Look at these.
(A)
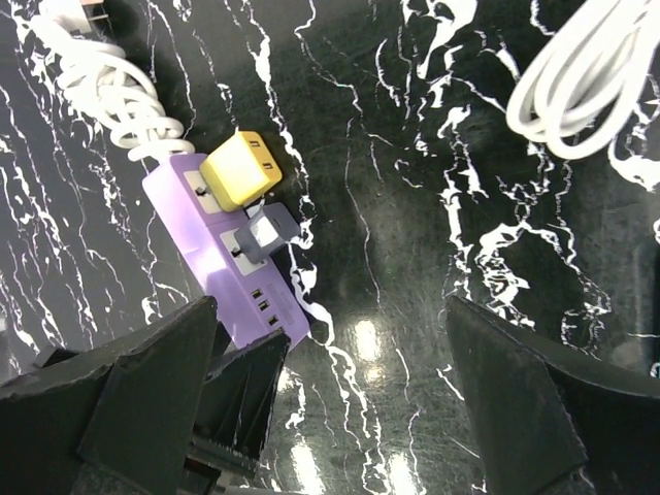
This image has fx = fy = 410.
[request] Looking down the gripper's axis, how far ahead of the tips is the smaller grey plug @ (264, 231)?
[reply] 10.6 centimeters
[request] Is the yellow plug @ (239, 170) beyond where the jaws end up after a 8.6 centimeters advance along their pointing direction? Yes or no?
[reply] Yes
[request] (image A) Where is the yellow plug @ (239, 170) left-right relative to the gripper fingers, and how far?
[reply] Left by 6.2 centimeters
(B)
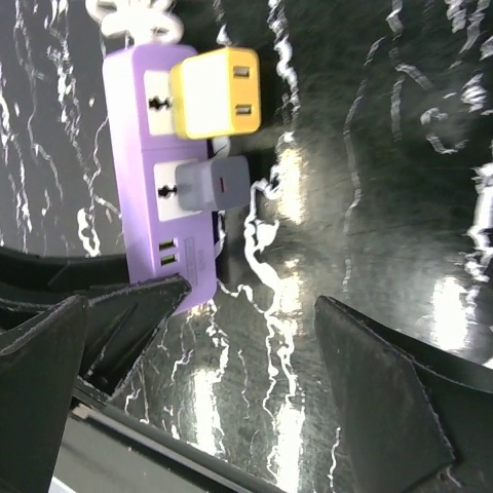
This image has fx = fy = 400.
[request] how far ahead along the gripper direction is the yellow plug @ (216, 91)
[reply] 11.1 centimeters
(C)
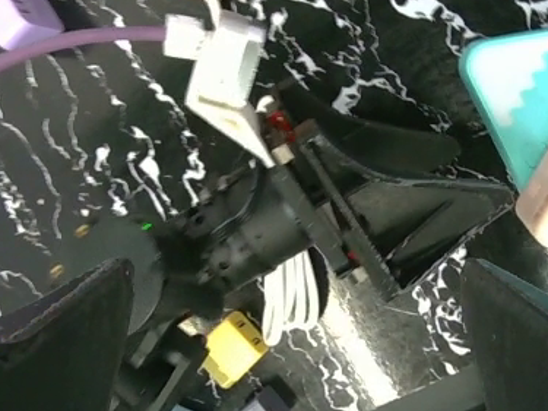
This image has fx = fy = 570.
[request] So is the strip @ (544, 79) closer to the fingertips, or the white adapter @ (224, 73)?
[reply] The white adapter
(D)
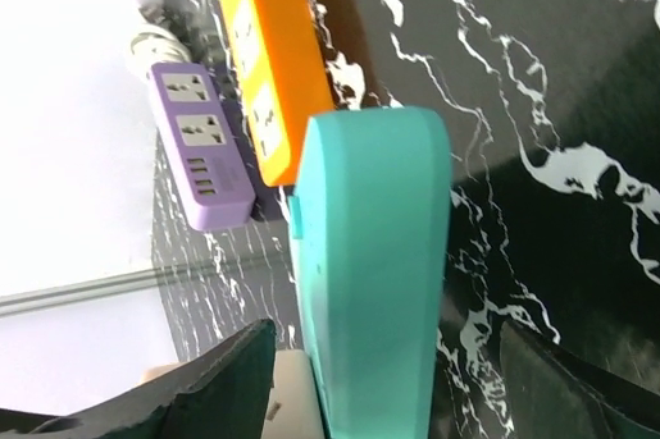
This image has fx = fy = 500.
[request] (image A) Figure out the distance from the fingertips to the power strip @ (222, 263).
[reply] 14.3 centimeters
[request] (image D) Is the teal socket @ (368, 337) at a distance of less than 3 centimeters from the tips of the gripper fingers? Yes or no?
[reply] Yes
